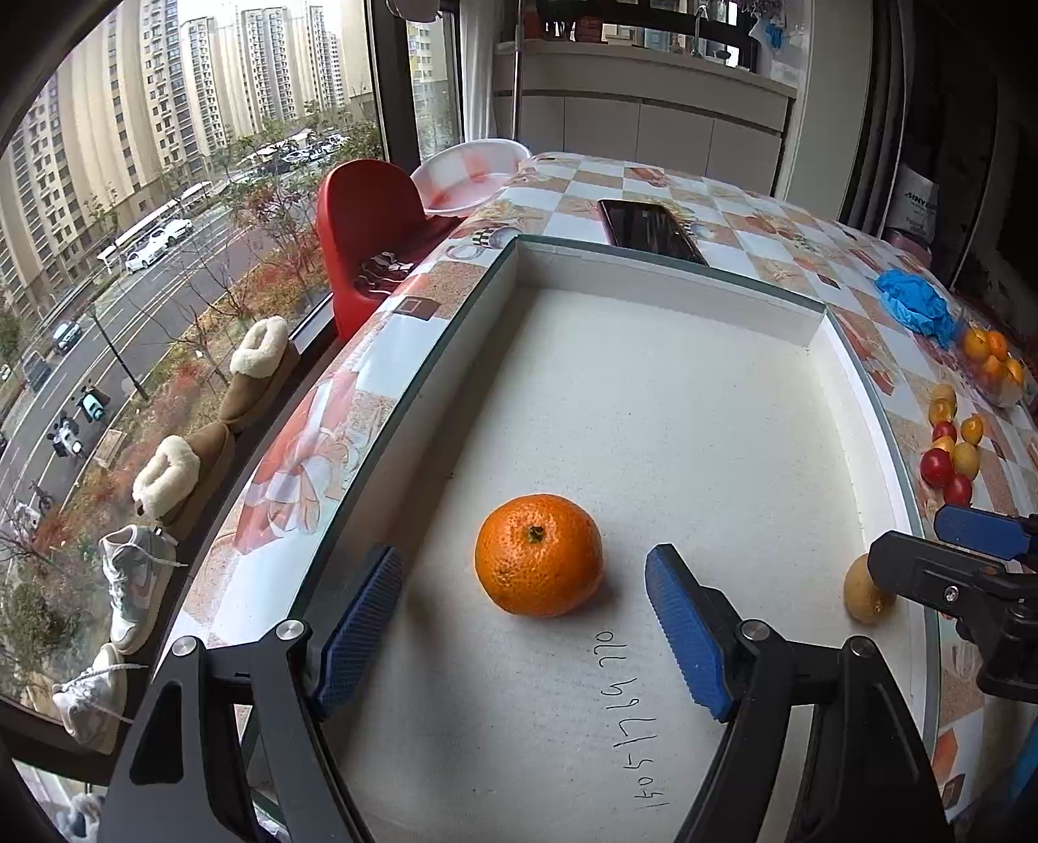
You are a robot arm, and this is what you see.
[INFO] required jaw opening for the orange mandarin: 3.6 centimeters.
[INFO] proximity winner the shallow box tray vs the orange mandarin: The orange mandarin.
